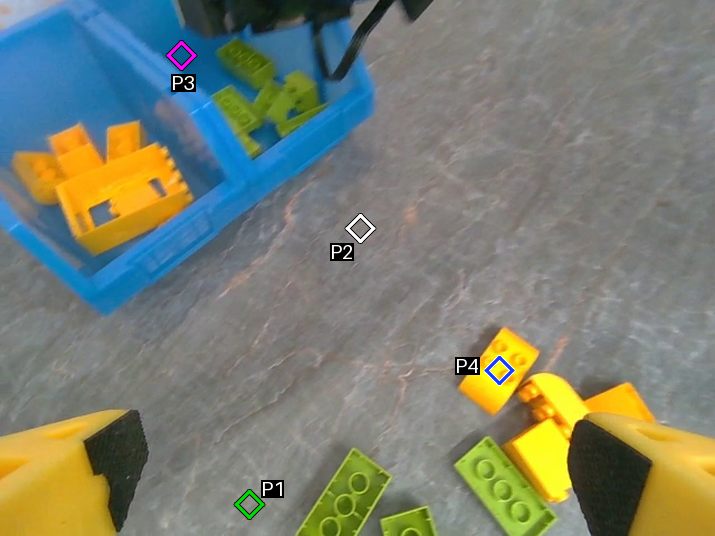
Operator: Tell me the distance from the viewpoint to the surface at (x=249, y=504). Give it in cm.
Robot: 30.1
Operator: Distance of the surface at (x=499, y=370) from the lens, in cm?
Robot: 32.0
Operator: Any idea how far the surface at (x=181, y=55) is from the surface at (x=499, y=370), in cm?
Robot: 46.5
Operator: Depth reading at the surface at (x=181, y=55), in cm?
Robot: 48.8
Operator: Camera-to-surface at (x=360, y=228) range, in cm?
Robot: 40.4
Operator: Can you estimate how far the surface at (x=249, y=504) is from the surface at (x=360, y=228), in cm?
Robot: 23.8
